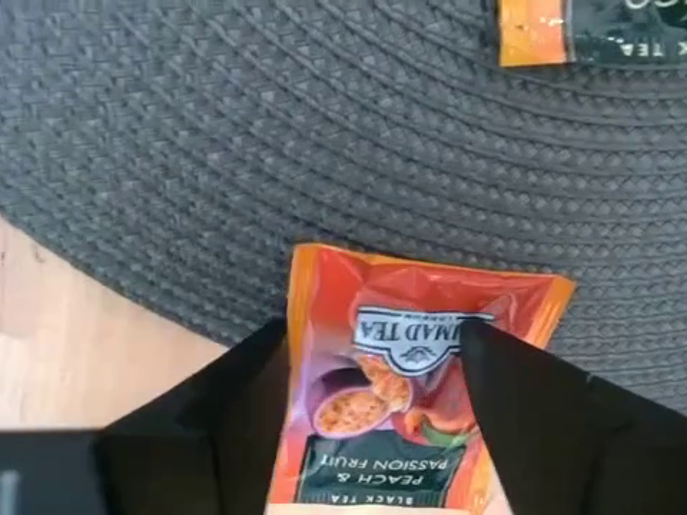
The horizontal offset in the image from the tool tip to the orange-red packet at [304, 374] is 17 millimetres to the left.
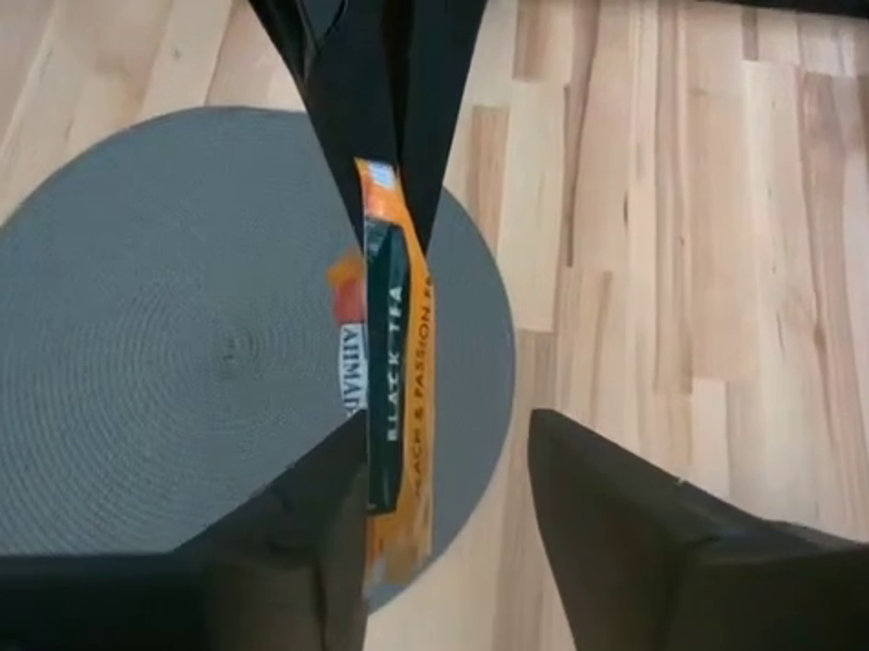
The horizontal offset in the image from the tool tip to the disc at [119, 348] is 199 millimetres to the left.
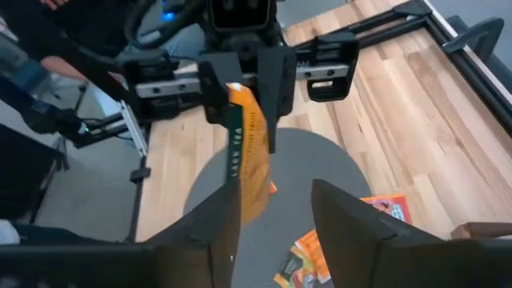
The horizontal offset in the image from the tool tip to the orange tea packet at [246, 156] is 14 millimetres to the left.
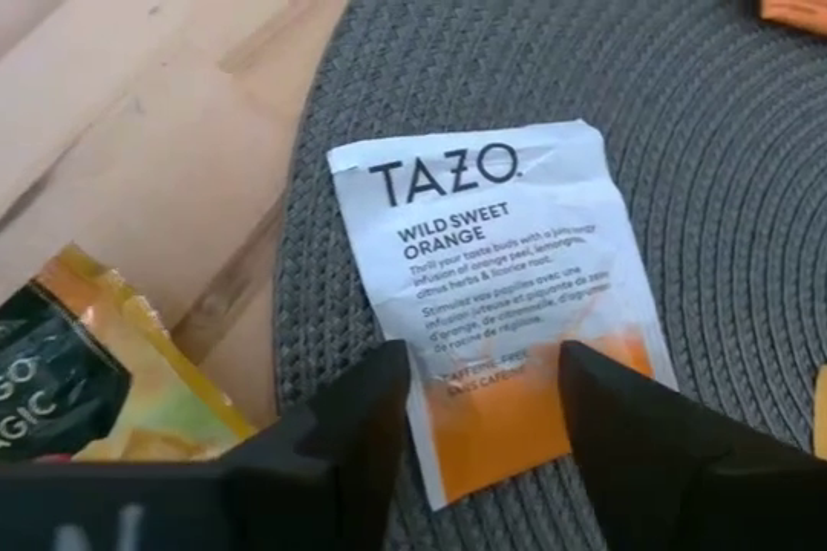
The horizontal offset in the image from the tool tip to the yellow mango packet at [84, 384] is 70 millimetres to the left.
